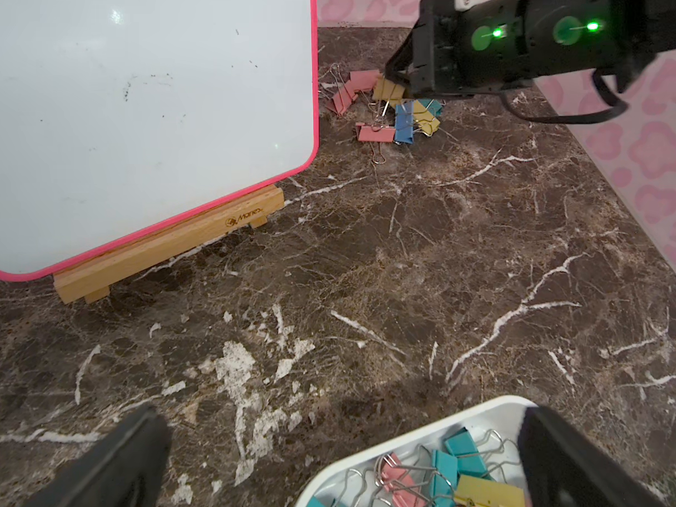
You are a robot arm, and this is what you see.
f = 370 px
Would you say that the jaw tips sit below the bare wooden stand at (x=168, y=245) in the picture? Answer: yes
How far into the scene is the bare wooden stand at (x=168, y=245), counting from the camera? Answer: 0.306 meters
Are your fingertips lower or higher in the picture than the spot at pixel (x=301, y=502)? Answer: higher
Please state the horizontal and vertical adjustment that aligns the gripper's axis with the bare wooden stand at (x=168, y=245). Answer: left: 0.144 meters; down: 0.073 meters
